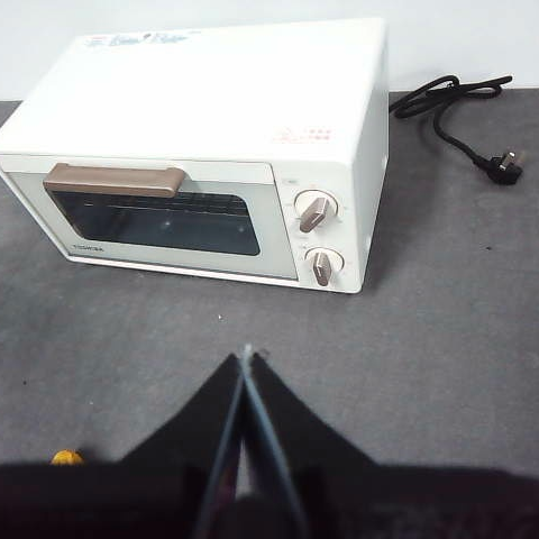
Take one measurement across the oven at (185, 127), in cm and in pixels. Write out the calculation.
Physical span ≈ 26.5 cm
Edges: (185, 29), (185, 274)
Span in the image = 274 − 29 = 245 px
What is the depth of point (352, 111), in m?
0.406
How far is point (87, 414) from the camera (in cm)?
52.0
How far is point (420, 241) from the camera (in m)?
0.565
